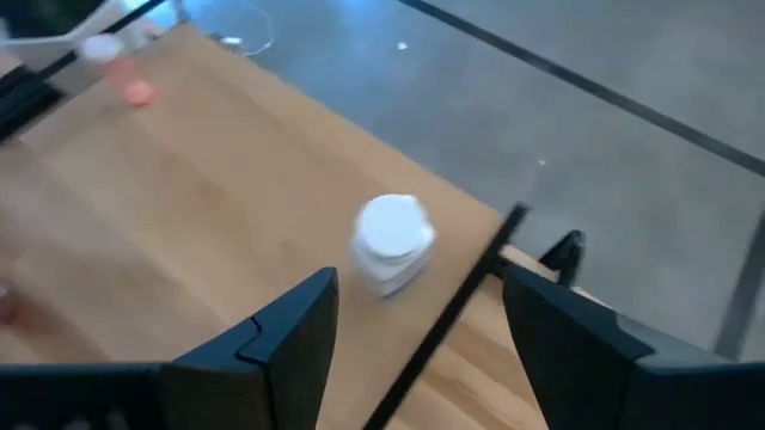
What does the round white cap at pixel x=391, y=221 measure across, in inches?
approx. 1.5 inches

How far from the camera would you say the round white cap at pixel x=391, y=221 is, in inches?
approx. 8.8 inches

